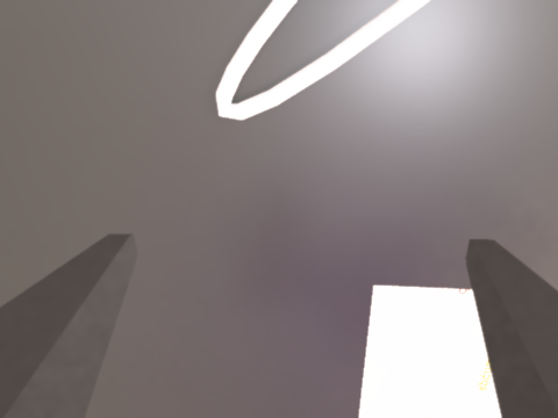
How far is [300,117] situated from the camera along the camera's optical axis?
218mm

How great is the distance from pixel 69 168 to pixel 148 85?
54 millimetres

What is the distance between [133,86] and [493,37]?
0.445 feet

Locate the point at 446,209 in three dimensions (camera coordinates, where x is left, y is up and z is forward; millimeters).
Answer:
(-72, 0, 235)

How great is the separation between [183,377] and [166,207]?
0.111 m

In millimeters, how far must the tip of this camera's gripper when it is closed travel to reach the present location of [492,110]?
138

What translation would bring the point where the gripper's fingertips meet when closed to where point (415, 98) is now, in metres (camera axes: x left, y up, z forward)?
(-0.048, 0.050, 0.105)

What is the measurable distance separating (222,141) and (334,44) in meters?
0.059

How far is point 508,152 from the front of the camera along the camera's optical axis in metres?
0.218

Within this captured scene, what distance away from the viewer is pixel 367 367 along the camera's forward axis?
0.955ft

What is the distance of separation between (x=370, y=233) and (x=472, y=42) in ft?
0.299

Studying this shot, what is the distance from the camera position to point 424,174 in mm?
227

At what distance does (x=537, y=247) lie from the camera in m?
0.242

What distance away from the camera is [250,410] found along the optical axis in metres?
0.317

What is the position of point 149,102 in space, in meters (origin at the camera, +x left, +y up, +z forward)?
(0.050, 0.042, 0.221)

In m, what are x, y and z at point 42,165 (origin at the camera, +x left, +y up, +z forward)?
(0.099, 0.018, 0.240)

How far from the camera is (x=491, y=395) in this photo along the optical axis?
0.295 meters

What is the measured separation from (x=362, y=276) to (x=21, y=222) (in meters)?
0.157

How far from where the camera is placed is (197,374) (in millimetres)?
304

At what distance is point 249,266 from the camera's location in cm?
26.1
